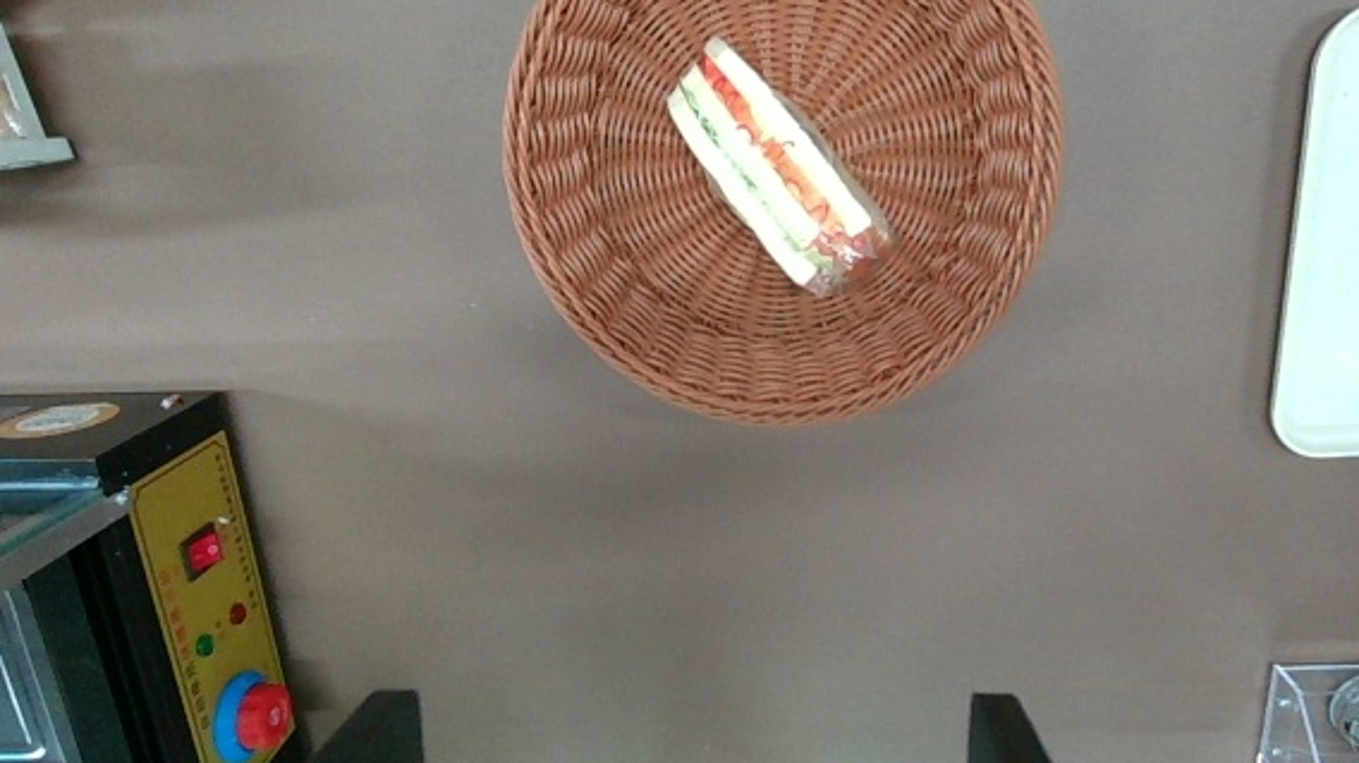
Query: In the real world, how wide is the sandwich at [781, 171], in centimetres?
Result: ~5.2 centimetres
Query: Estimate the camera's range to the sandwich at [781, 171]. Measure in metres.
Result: ~0.447 metres
